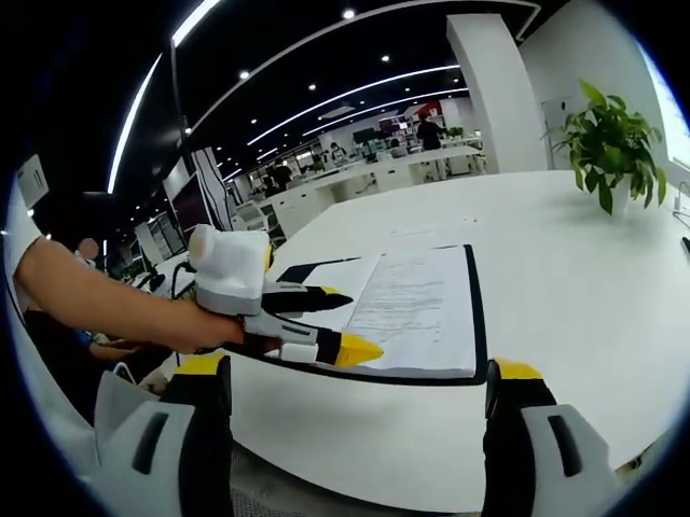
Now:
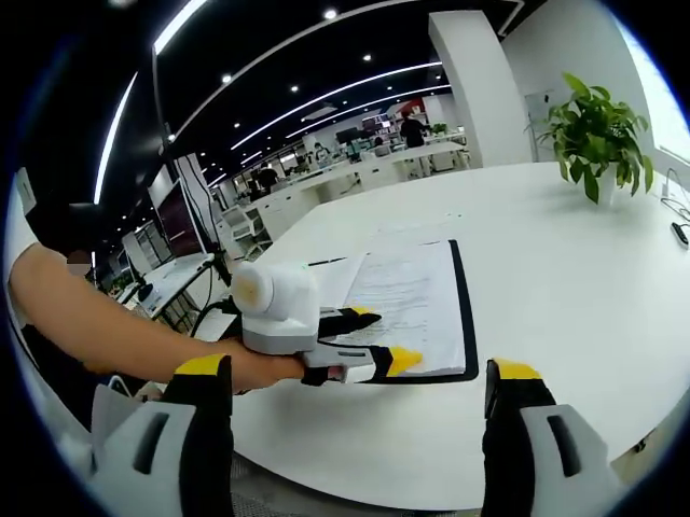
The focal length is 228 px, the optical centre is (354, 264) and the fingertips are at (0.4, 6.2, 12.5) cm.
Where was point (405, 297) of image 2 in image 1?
[419, 299]
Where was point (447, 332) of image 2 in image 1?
[459, 334]
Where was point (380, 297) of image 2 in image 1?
[394, 297]
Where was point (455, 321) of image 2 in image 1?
[467, 324]
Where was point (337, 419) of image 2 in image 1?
[341, 417]
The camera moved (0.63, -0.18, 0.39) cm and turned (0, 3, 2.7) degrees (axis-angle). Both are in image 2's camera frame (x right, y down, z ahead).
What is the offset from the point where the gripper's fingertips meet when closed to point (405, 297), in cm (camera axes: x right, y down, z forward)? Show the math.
Match in image 1: (419, 299)
Lens distortion: small
With the camera's turn undone = (419, 299) rotated by (0, -3, -2.7) degrees = (408, 296)
Shift in x = 408 - 405 = 3 px, too small to triangulate
Estimated depth ~ 33.4 cm
Right of the camera ~ 7.8 cm
Down from the camera ~ 5.0 cm
From the fingertips = (right, down, depth) - fingertips = (7.8, 5.0, 33.4) - (0.4, 6.2, 12.5) = (7.4, -1.2, 20.9) cm
If I closed now, would that point be between the fingertips? no
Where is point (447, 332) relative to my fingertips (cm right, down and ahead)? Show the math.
Match in image 1: (459, 334)
Lens distortion: too large to triangulate
Estimated depth ~ 25.2 cm
Right of the camera ~ 11.3 cm
Down from the camera ~ 8.3 cm
From the fingertips = (right, down, depth) - fingertips = (11.3, 8.3, 25.2) - (0.4, 6.2, 12.5) = (10.9, 2.1, 12.7) cm
If I closed now, would that point be between the fingertips? no
